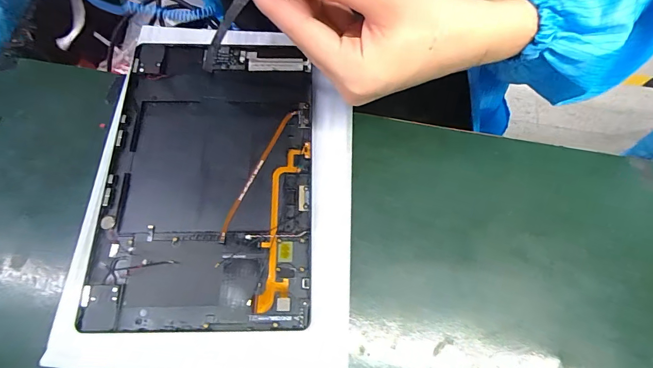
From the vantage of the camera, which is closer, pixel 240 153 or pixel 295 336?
pixel 295 336

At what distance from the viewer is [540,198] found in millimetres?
278

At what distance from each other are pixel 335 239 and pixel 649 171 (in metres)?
0.273

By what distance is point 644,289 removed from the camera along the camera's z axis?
0.262 m

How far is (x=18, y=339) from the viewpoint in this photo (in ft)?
0.789

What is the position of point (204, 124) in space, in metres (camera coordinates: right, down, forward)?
(-0.102, -0.050, 0.293)

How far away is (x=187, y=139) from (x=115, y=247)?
0.097 m

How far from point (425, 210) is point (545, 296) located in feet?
0.343

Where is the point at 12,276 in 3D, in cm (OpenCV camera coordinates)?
(-22.1, 6.5, 24.6)

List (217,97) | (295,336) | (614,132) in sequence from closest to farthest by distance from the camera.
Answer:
(295,336), (217,97), (614,132)

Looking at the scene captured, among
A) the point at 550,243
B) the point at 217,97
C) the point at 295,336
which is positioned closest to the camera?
the point at 295,336

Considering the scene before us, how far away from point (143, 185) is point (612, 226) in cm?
36.9

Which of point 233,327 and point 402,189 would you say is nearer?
point 233,327

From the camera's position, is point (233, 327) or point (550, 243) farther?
point (550, 243)

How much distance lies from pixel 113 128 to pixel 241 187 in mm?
118

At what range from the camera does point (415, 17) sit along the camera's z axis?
19.3 cm

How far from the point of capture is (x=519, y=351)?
0.240 m

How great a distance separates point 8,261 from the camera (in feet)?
0.815

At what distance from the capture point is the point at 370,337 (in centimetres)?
24.1

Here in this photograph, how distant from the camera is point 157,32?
1.073ft

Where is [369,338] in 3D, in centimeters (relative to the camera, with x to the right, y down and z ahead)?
(3.0, 10.7, 24.1)

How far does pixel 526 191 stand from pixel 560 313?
0.302ft

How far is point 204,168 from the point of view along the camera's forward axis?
0.903 ft
